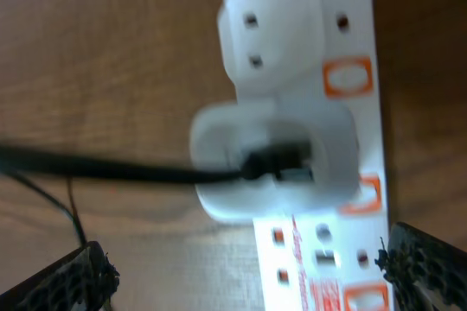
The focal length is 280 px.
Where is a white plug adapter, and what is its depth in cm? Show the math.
Pixel: (271, 35)
Edges: (221, 47), (323, 47)
Apparent size = 323 - 221 = 102 px
True size ≈ 4.8 cm
Depth = focal length × true size / apparent size = 280 × 4.8 / 102 = 13.2 cm
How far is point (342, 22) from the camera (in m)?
0.12
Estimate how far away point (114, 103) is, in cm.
20.0
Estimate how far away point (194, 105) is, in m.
0.18
